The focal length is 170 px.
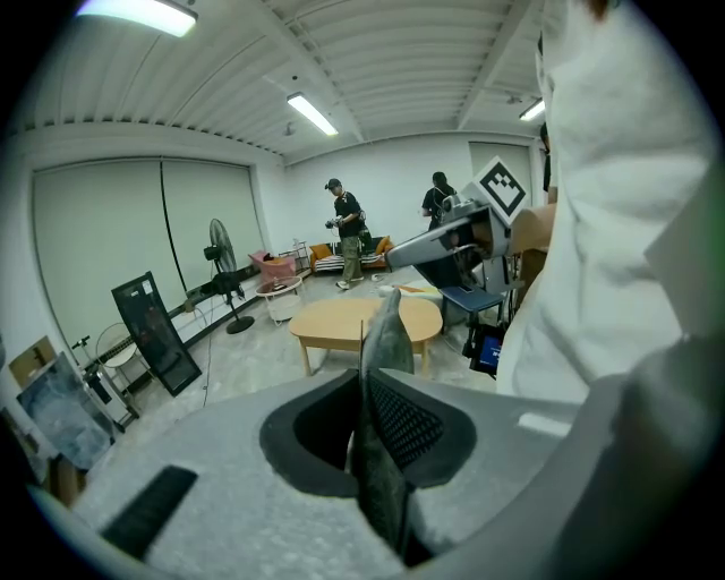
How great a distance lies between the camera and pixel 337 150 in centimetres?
320.6

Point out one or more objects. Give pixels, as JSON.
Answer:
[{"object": "fabric", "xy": [385, 339]}]

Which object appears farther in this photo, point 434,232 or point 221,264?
point 221,264

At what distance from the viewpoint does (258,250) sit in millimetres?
3221

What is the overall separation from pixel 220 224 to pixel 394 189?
3.162 metres

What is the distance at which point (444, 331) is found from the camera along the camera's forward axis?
1508 mm

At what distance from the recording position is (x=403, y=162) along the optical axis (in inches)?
118.13

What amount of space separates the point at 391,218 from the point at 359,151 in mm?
1643

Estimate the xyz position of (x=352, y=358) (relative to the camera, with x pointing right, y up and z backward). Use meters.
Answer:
(-0.064, -0.635, -1.389)

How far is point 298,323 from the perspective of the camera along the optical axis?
1147 millimetres

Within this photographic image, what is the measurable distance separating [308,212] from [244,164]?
1.780 m

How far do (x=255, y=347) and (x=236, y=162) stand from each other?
3.339 m

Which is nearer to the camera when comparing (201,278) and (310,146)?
(201,278)

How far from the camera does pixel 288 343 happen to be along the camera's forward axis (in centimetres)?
167.5

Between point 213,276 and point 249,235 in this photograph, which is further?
point 249,235

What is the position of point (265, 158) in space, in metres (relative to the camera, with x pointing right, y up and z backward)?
(-2.050, 2.754, -2.905)

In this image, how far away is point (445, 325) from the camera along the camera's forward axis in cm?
156.3

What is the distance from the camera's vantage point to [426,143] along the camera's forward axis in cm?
274.1
